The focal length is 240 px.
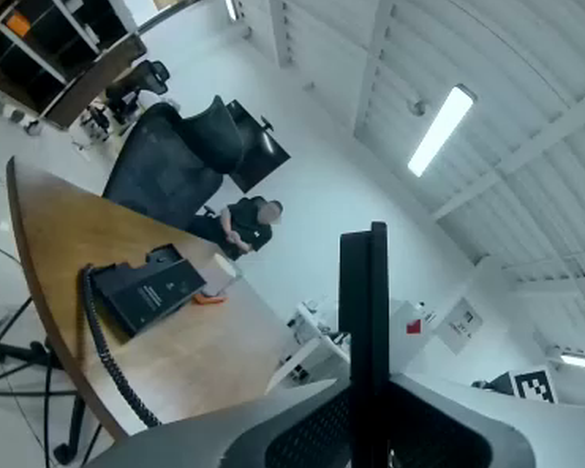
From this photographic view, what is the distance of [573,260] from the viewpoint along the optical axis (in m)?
1.206

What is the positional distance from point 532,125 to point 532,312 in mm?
2562

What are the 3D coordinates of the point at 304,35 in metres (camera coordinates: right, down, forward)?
(0.006, -2.641, 2.723)

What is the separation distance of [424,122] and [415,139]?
0.966 ft

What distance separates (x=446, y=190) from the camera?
7.785 feet

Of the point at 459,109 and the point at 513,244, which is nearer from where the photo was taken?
the point at 459,109

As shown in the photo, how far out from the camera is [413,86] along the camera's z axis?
1.861m

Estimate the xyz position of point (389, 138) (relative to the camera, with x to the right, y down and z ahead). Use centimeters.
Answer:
(116.9, -123.3, 271.3)

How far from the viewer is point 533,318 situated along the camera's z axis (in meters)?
2.040

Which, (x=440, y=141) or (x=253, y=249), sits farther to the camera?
(x=253, y=249)

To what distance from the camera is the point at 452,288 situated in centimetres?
238.2

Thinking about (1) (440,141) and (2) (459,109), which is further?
(1) (440,141)

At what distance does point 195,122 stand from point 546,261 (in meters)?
3.016

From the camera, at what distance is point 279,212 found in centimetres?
239.2

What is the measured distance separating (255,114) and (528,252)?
12.519 ft

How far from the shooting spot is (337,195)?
2.816 m

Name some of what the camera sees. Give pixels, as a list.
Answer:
- handset (108,342)

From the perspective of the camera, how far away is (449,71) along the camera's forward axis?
1.424 meters
